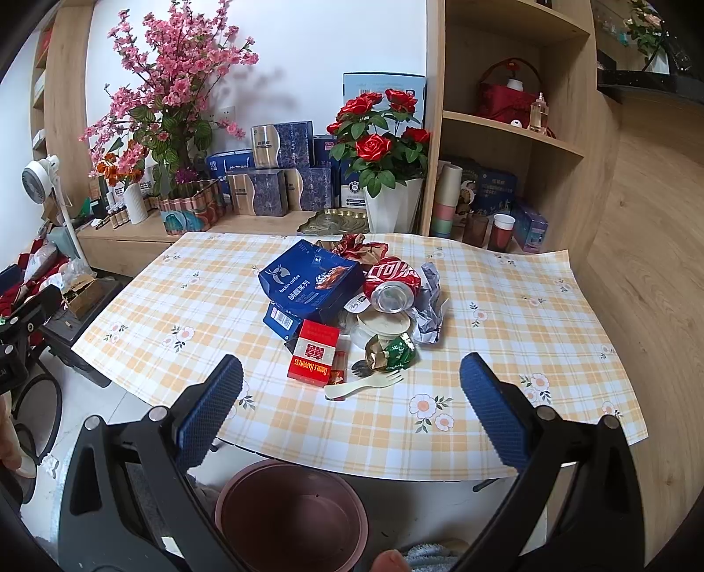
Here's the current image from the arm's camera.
### So is the surface at <210, 119> further from the camera than 200 cm, would you say? (yes/no)
No

### Checking: how far is the red cigarette box from my camera right now? I need it in cm.
37.1

### Give a pixel on the crushed red can, and its distance along the optical axis in cm.
<391, 286>, 40.8 cm

### How far away from the viewer does the surface at <480, 326> sit? I need it in cm.
46.0

### Find out if the checked tablecloth at <505, 352> is farther than 27 cm from the camera
(yes/no)
Yes

